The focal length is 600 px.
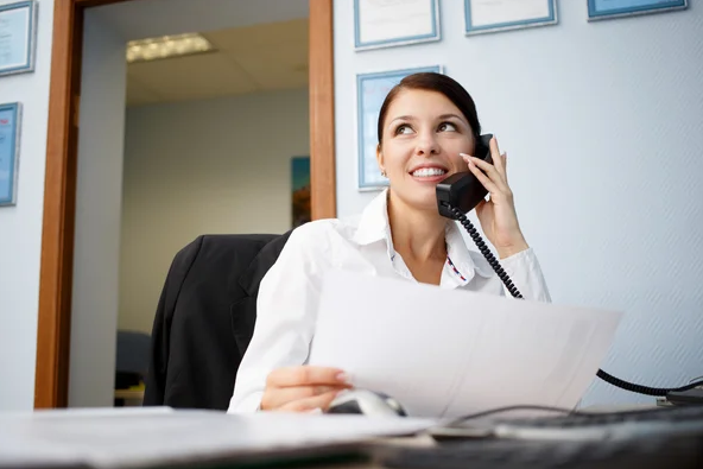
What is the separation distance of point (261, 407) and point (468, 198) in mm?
650

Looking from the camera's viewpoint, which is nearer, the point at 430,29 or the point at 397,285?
the point at 397,285

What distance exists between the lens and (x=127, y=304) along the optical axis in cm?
482

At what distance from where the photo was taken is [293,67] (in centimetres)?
432

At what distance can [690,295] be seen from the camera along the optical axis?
1661 millimetres

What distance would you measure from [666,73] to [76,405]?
234 centimetres

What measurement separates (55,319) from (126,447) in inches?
85.1

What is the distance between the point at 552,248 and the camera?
1.77 meters

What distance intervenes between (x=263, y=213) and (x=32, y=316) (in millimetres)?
2544

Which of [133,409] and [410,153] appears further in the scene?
[410,153]

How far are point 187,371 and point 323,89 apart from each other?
121 centimetres

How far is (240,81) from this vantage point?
4575 millimetres

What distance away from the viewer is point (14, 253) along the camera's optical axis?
7.53 feet

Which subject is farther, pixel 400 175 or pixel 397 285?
pixel 400 175

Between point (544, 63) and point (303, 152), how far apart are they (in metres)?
2.96

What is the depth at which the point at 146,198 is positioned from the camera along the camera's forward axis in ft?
16.3

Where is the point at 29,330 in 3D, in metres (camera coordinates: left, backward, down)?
(1.21, -2.24, 0.36)

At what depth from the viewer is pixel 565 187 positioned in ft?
5.86

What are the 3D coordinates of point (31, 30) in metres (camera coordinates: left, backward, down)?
(1.27, -2.36, -0.81)

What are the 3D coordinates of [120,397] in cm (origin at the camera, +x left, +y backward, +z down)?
(109, -282, 77)

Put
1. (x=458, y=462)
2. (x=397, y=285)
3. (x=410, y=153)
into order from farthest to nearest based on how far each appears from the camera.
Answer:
(x=410, y=153), (x=397, y=285), (x=458, y=462)

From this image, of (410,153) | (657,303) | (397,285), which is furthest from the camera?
(657,303)

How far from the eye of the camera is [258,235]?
1237 mm
